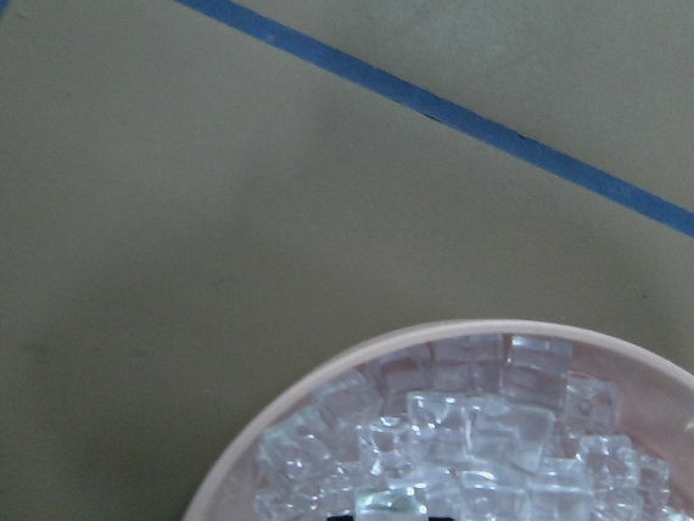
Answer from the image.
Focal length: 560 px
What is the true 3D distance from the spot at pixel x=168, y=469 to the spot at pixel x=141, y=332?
~65 millimeters
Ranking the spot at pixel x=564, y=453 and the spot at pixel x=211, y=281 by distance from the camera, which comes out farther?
The spot at pixel x=211, y=281 is the farther one.
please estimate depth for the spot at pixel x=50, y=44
Roughly 241 millimeters.
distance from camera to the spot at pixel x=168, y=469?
It's roughly 263 millimeters from the lens.
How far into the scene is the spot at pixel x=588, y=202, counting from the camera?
Somewhere near 253 millimeters.
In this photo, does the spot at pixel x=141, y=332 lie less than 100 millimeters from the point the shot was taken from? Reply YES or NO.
NO.
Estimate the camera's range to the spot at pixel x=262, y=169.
Maybe 249 millimeters.
